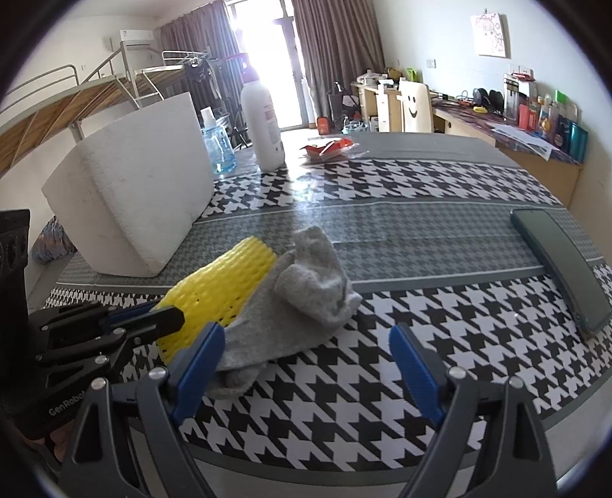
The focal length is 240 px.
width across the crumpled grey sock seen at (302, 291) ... 4.7 cm
